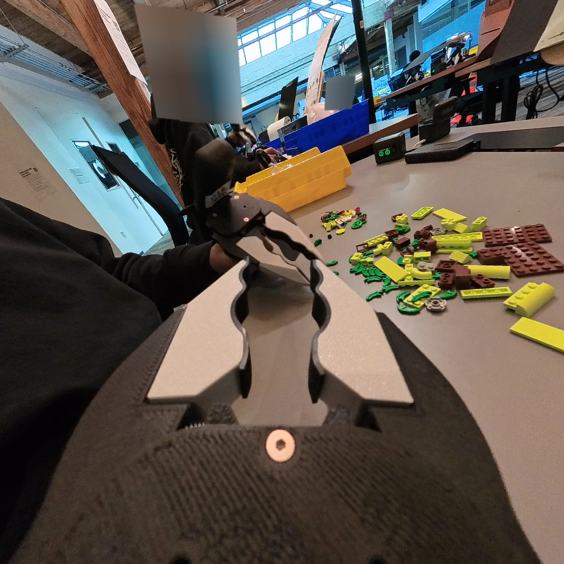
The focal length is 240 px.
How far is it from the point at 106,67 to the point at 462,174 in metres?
2.143

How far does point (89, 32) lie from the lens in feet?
4.641

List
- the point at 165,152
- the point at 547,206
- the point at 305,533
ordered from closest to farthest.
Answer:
the point at 305,533
the point at 547,206
the point at 165,152

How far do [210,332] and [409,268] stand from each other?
24.4 centimetres

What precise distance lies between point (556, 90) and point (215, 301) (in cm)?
431.8

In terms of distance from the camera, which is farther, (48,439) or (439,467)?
(48,439)

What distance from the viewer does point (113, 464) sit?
50 millimetres

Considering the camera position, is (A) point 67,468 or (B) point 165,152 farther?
(B) point 165,152

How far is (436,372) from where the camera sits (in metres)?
0.070

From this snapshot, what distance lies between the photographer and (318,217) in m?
0.520

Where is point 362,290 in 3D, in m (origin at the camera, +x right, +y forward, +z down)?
(0.090, 0.267, 0.009)

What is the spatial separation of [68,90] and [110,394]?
6.131 m

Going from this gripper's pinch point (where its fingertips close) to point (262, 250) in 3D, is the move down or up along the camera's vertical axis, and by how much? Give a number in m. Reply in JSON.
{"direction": "up", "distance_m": 0.023}

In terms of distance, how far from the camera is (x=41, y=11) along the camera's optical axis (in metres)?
2.876

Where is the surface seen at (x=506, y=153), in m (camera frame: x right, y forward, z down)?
(0.407, 0.429, -0.232)

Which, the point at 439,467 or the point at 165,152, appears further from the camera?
the point at 165,152

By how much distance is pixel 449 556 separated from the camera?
0.037 m

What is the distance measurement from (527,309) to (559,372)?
4.8 centimetres

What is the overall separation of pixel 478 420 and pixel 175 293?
38.4 cm

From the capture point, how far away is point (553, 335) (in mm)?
155

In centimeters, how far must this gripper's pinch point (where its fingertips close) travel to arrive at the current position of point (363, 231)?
27.8

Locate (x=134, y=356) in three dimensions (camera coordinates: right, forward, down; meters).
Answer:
(-0.046, 0.074, 0.023)

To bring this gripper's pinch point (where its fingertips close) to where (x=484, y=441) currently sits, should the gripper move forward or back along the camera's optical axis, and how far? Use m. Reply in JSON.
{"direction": "back", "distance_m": 0.098}

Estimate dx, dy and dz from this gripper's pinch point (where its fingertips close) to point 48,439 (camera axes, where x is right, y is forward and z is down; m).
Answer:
(-0.160, 0.009, 0.122)

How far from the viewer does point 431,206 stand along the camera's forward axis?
0.358 meters

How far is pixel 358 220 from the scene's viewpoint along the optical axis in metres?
0.416

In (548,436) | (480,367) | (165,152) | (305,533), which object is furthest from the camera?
(165,152)
